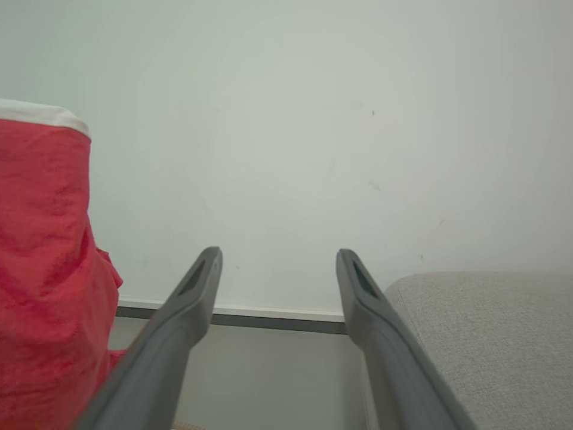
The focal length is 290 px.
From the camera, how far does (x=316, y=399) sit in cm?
61.8

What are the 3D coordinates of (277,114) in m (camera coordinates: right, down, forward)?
(-0.022, -0.225, 0.672)

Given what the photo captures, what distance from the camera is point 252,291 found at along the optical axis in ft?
2.684

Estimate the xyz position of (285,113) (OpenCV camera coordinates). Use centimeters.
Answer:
(-0.4, -22.7, 67.0)

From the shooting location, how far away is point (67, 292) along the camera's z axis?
17.5cm

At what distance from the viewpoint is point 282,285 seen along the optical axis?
2.627 feet

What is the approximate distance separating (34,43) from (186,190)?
494mm

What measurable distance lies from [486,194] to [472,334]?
0.449 m

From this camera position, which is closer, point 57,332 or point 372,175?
point 57,332

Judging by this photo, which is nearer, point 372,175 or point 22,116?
point 22,116

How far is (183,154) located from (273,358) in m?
0.569

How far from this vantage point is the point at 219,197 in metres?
0.747

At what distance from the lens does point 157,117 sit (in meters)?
0.705

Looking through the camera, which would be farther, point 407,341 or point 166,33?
point 166,33

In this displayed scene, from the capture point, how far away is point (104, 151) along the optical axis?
0.746 m

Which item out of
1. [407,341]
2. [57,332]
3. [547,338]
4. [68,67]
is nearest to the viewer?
[407,341]

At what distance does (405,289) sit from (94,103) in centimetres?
80.8

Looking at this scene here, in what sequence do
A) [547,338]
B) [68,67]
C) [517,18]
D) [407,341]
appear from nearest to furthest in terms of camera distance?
[407,341], [547,338], [517,18], [68,67]

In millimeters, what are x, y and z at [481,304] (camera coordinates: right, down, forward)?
(261, 119, 377)

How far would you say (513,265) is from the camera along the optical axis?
704 mm

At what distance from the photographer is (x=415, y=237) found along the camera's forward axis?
716mm

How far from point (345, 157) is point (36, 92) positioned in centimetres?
78.3

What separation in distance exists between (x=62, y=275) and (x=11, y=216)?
4.6 centimetres
